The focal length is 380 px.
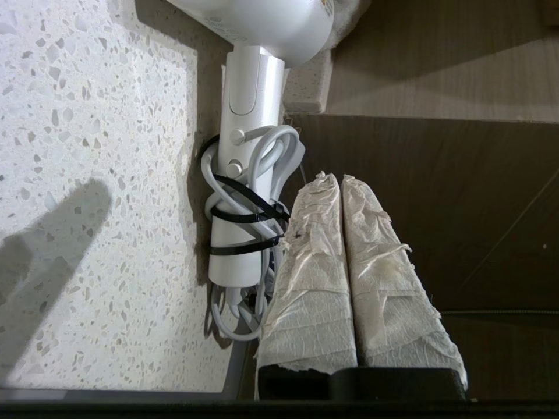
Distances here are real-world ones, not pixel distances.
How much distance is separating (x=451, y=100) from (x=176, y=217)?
0.301 metres

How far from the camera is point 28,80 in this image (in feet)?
0.428

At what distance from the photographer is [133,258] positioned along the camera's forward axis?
0.627 ft

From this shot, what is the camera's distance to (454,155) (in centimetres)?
41.6

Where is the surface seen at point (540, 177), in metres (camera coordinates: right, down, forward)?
(0.305, -0.038, 0.418)

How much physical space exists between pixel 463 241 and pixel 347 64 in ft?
1.204

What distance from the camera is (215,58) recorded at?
10.07 inches

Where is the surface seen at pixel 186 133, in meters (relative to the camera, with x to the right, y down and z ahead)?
(-0.055, -0.045, 0.228)

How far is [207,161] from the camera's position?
0.234 metres

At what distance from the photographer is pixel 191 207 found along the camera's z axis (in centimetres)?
24.2

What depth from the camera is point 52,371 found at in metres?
0.150

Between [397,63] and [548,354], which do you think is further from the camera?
[548,354]

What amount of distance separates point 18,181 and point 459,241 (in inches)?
24.06

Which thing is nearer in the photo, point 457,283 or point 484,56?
point 484,56

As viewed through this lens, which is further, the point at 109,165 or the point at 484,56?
the point at 484,56

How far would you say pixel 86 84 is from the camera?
153 mm

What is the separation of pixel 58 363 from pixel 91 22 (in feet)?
0.441

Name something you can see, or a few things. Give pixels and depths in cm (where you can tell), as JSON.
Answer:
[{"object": "speckled countertop", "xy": [49, 146], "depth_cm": 14.0}, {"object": "white hair dryer", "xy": [249, 117], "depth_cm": 22.5}, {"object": "dark tie", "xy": [240, 217]}]
